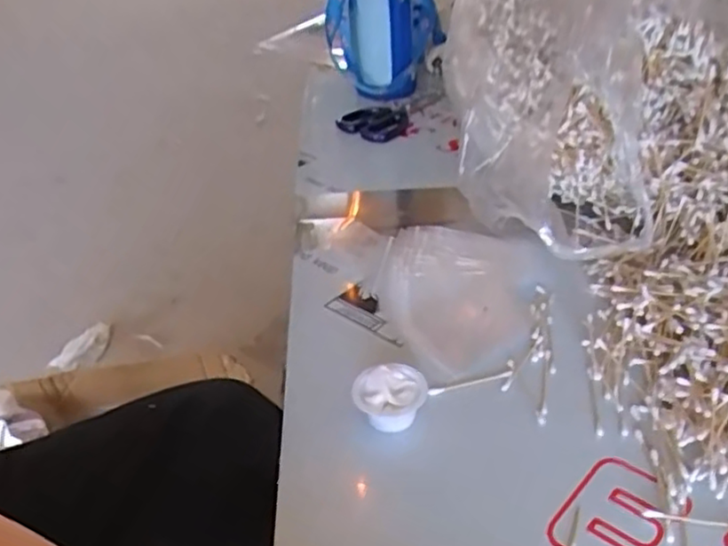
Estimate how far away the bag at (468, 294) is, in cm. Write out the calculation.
Opposite edges: (378, 293), (531, 293)
Actual span ≈ 13.9 cm
Span in the image = 531 − 378 = 153 px
Focal length ≈ 660 px
Distance = focal length × actual span / span in the image = 660 × 13.9 / 153 = 60.0 cm
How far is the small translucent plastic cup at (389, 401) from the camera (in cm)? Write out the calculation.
Opposite edges: (351, 393), (428, 393)
Actual span ≈ 5.8 cm
Span in the image = 428 − 351 = 77 px
Distance = focal length × actual span / span in the image = 660 × 5.8 / 77 = 49.7 cm
